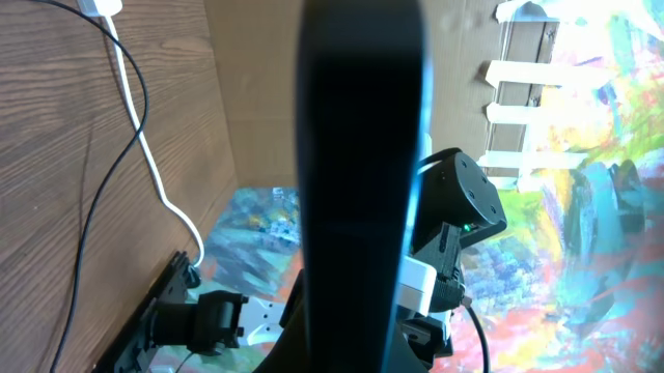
### Could you estimate how far pixel (467, 151) is from the camera?
The depth is 97.9 centimeters.

### Can you measure pixel (612, 173) to pixel (280, 122)?
Around 101.2 centimeters, point to point.

### Looking at this photo, what's the depth of pixel (280, 122)?
I'd say 94.8 centimeters.

### Could you work out the distance between pixel (22, 20) and pixel (70, 332)?
About 35.2 centimeters, straight-line.

### Tell me which of pixel (22, 20) and pixel (612, 173) is more distant from the lens.
It would be pixel (612, 173).

### How far is it from pixel (574, 219) over to pixel (517, 65)?
Roughly 56.6 centimeters in a straight line.

### Camera distance of pixel (517, 65)?
Looks like 87.1 centimeters.

### camera to pixel (574, 219) distance pls
It's roughly 109.1 centimeters from the lens.

